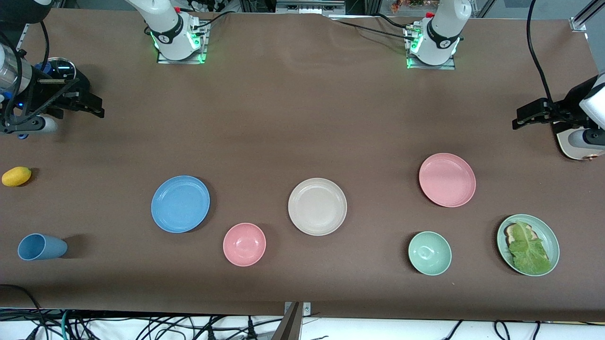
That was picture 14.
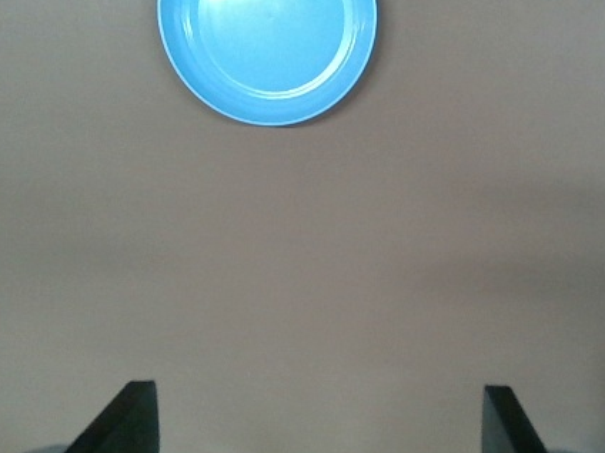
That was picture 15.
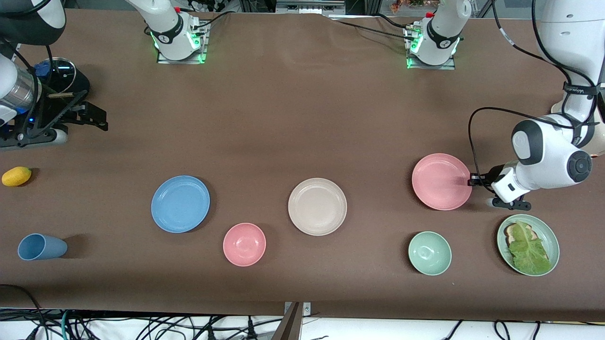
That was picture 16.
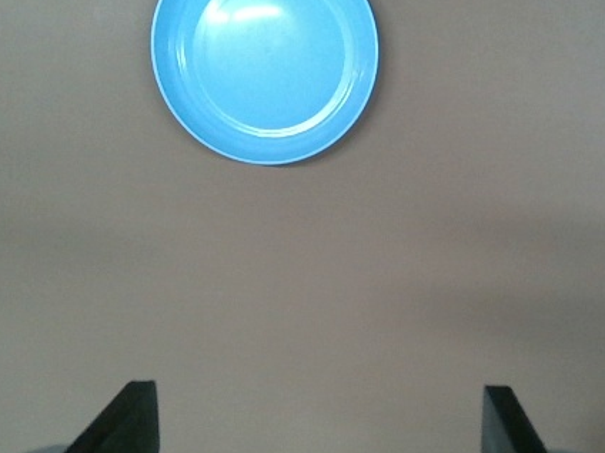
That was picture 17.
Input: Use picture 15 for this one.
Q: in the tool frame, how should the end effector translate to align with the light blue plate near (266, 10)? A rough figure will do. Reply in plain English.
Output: Centering the claw on the light blue plate near (266, 10) means moving it 7 cm to the left and 19 cm up.
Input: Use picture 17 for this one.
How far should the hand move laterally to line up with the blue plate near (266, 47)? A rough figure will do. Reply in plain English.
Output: For the fingers to line up with the blue plate near (266, 47), the hand should shift 7 cm to the left.
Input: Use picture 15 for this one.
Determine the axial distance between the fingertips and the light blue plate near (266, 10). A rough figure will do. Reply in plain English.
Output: The approach depth from the fingertips to the light blue plate near (266, 10) is about 37 cm.
